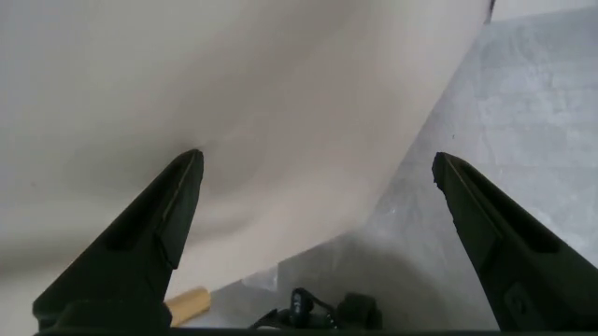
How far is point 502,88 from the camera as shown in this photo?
21.27 inches

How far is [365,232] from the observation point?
2.106 feet

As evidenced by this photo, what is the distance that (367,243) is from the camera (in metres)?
0.640

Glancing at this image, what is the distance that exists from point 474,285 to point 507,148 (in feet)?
0.828

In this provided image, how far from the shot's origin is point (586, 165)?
1.588ft

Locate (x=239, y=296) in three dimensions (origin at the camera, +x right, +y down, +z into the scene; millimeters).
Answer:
(-150, 333, 783)

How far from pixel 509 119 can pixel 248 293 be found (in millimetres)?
686

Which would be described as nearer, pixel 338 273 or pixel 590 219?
pixel 590 219

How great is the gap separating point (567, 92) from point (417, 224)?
331 mm

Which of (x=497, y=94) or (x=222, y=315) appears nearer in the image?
(x=497, y=94)

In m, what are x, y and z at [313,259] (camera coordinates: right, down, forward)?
(0.035, 0.209, 0.695)

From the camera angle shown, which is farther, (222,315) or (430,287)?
(222,315)

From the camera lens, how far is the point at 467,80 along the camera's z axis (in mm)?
568

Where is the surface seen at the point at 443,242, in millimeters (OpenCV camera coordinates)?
(275, 142, 574)

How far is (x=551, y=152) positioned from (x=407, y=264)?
1.034 ft

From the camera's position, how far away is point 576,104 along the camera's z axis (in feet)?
1.619

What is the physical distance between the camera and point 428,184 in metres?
0.590

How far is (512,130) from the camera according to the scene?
20.88 inches

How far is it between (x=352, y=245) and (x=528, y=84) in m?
0.439

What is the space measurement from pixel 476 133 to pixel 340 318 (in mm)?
404

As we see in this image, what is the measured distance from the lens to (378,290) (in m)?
0.627
